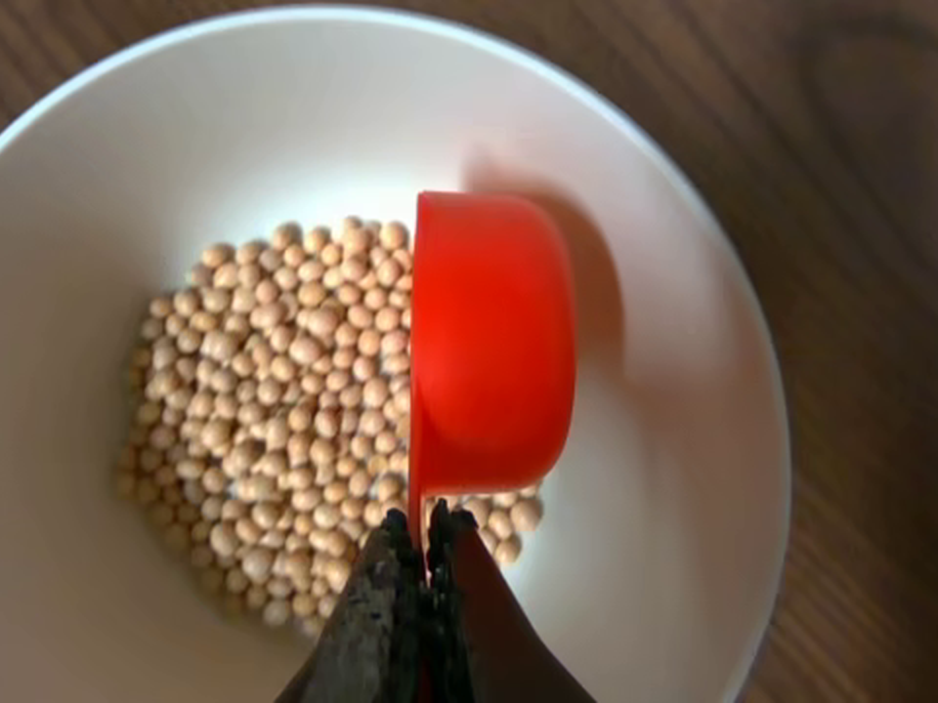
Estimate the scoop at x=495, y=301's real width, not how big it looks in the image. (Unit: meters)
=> Looks like 0.027 metres.
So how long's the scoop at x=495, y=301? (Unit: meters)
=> 0.052 metres, roughly.
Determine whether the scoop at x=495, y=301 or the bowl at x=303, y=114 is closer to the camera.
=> The scoop is closer.
